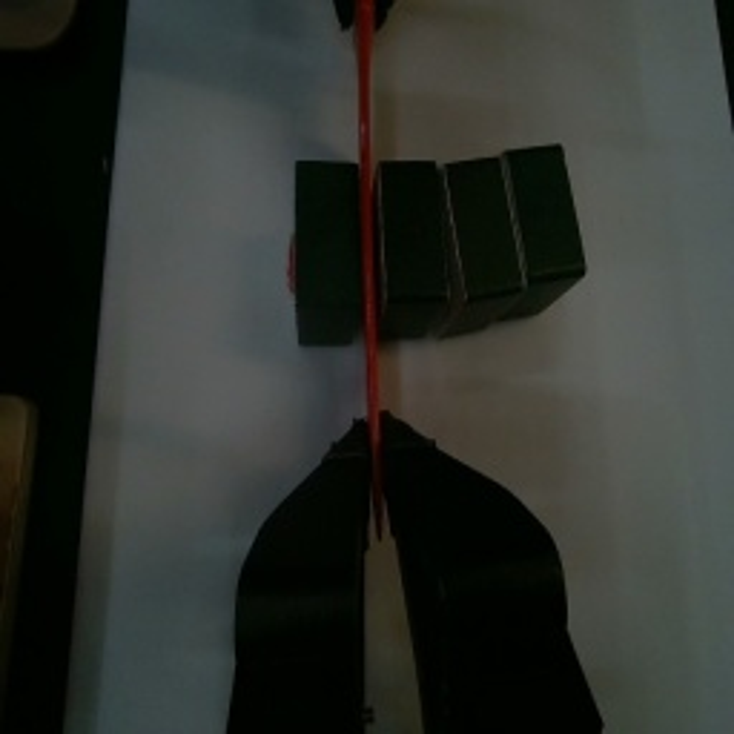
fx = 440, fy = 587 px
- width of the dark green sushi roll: 21 mm
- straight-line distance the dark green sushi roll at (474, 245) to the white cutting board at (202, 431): 97 mm
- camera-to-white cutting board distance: 145 mm
